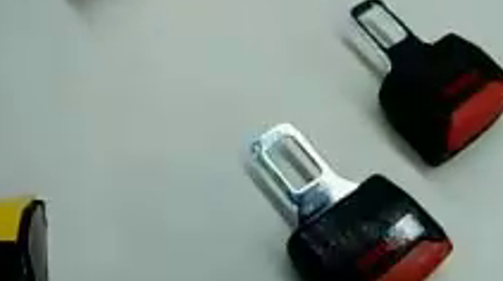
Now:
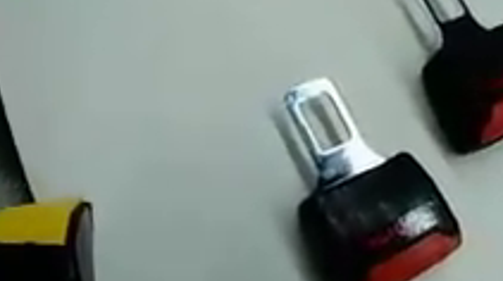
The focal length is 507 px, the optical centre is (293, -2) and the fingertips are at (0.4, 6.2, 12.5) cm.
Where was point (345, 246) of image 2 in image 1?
[338, 273]
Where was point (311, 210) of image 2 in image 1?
[297, 246]
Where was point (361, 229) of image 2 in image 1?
[348, 254]
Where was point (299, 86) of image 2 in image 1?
[262, 135]
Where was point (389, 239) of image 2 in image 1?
[378, 257]
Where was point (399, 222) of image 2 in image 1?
[384, 239]
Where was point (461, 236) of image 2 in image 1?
[449, 242]
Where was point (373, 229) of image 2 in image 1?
[360, 251]
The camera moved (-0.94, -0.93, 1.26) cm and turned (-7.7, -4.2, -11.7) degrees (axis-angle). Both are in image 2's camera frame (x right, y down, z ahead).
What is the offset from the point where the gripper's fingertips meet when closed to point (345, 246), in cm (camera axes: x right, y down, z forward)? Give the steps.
Same point in image 1: (338, 273)
Lens distortion: too large to triangulate
Estimated depth ≈ 16.7 cm
Right of the camera ≈ 1.9 cm
Down from the camera ≈ 9.0 cm
From the fingertips = (right, down, depth) - fingertips = (1.9, 9.0, 16.7) - (0.4, 6.2, 12.5) = (1.5, 2.8, 4.2) cm
Between the fingers? no
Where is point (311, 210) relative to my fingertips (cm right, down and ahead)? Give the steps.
Same point in image 1: (297, 246)
Lens distortion: too large to triangulate
Estimated depth ≈ 17.9 cm
Right of the camera ≈ 0.6 cm
Down from the camera ≈ 8.0 cm
From the fingertips = (right, down, depth) - fingertips = (0.6, 8.0, 17.9) - (0.4, 6.2, 12.5) = (0.2, 1.8, 5.4) cm
Between the fingers? no
